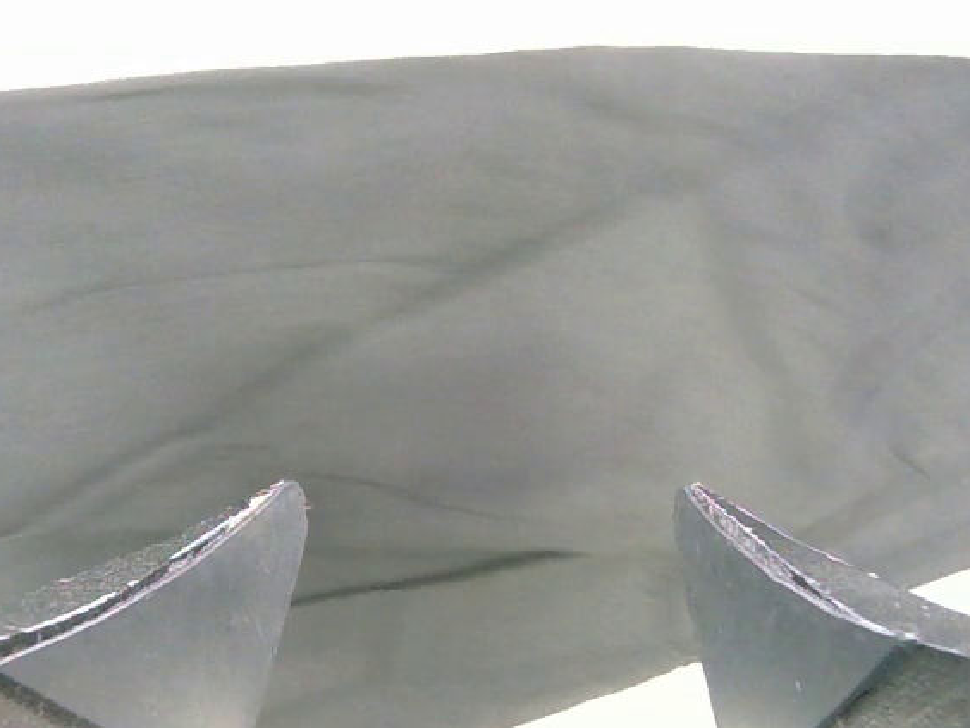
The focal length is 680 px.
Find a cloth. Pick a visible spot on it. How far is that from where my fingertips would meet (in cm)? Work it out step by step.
Where the fingertips would meet: pixel (491, 498), depth ~ 14.9 cm
Cloth: pixel (518, 293), depth ~ 26.0 cm
Ahead = object depth - fingertip depth = 26.0 - 14.9 = 11.1 cm
Right of the fingertips ~ 0.7 cm
Down from the fingertips ~ -6.6 cm
Total distance = sqrt(ahead**2 + right**2 + down**2) = sqrt(11.1**2 + 0.7**2 + (-6.6)**2) = 12.9 cm
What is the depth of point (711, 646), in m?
0.122
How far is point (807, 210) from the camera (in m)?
0.302
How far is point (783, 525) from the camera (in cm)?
32.1
